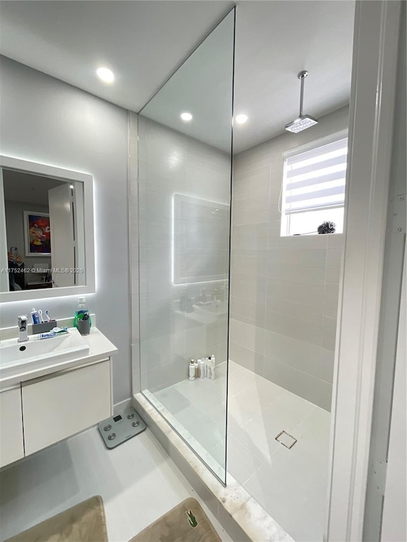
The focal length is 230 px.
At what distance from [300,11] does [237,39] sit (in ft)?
1.05

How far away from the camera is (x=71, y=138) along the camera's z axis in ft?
5.41

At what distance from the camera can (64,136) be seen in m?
1.62

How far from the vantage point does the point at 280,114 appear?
6.21 ft

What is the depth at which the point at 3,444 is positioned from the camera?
109 centimetres

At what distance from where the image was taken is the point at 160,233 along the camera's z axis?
78.5 inches

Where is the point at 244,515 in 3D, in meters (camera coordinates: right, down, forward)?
(0.21, 1.23, 1.14)

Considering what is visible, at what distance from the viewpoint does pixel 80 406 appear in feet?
4.33

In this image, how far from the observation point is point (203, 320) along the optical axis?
6.88ft

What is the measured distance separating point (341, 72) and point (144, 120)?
144cm

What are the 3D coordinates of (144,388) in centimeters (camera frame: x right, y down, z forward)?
(-54, 108, 210)

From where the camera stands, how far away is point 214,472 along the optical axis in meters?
1.36

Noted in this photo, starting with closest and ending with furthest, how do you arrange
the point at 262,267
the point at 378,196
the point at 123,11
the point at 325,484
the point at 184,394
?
the point at 378,196
the point at 123,11
the point at 325,484
the point at 184,394
the point at 262,267

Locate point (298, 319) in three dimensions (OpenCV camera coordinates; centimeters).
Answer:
(89, 45, 214)

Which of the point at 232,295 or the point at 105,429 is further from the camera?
the point at 232,295

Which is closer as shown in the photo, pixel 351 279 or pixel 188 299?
pixel 351 279

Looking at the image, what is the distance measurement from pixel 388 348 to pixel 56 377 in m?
1.49

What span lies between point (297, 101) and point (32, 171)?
6.48ft

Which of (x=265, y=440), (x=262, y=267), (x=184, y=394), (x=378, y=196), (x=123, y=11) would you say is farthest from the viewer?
(x=262, y=267)

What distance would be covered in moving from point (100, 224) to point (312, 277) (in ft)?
6.09

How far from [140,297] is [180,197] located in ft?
3.12

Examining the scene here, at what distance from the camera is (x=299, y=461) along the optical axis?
156cm

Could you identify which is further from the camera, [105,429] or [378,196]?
[105,429]
